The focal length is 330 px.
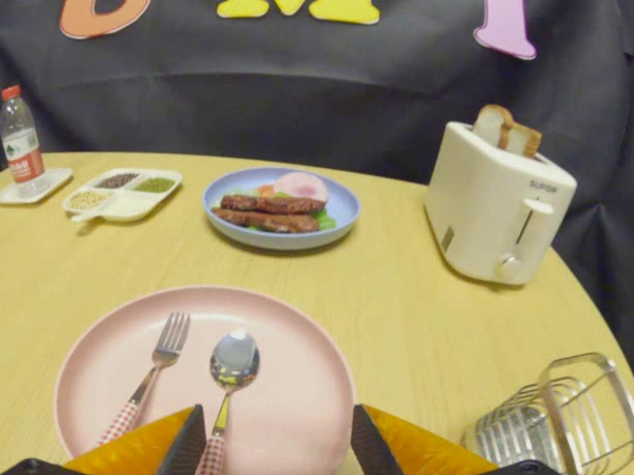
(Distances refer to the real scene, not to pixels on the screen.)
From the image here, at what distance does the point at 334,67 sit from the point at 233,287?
1.886ft

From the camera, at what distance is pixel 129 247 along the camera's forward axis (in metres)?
0.34

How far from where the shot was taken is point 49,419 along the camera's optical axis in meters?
0.14

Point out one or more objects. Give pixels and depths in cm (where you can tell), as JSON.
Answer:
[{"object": "spoon", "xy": [230, 382], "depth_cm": 20.9}, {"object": "water bottle", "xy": [21, 139]}, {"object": "divided white tray", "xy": [123, 193], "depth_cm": 41.5}, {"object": "fork", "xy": [152, 372], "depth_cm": 19.7}, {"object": "pink plate", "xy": [282, 372], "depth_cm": 22.5}, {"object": "wire cutlery holder", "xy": [563, 419]}]

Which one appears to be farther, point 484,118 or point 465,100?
point 465,100

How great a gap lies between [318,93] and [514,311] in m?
0.58

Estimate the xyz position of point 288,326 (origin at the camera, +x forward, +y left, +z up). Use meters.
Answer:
(0.254, 0.022, -0.080)

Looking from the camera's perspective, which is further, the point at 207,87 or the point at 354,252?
the point at 207,87

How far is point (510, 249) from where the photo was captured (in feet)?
1.08

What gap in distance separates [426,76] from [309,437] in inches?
28.71

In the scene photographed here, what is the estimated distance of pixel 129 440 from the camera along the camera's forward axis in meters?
0.09

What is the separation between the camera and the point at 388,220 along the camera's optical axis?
1.552ft

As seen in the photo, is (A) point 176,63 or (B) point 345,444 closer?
(B) point 345,444

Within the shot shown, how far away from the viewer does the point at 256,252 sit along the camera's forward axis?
0.37 metres

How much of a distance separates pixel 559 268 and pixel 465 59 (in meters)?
0.52

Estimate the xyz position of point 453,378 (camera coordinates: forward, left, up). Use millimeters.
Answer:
(241, -118, -132)

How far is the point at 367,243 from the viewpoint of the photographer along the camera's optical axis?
41.5cm

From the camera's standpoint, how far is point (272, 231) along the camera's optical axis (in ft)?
1.20
